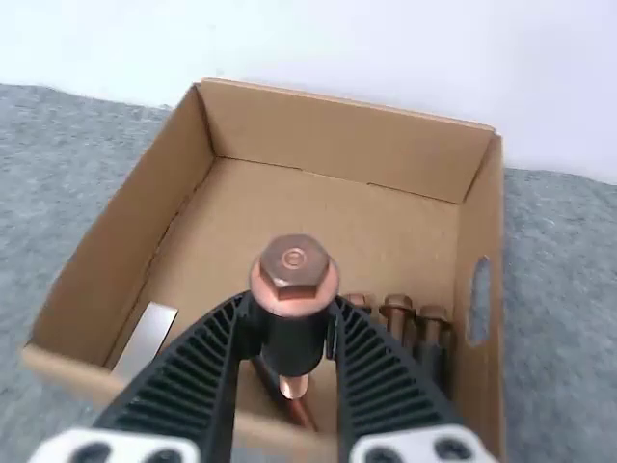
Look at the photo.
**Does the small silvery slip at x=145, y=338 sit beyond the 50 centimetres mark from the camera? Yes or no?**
no

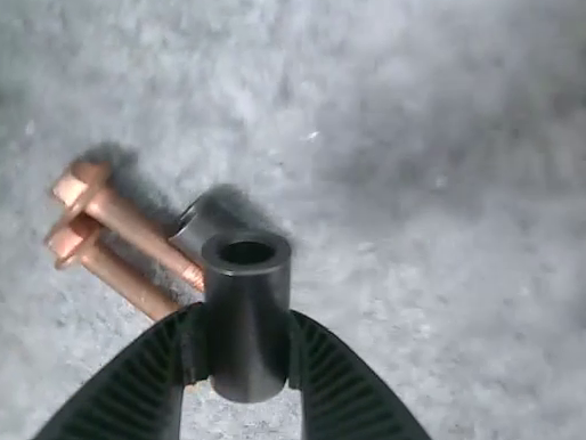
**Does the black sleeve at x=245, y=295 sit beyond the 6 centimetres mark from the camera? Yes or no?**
yes

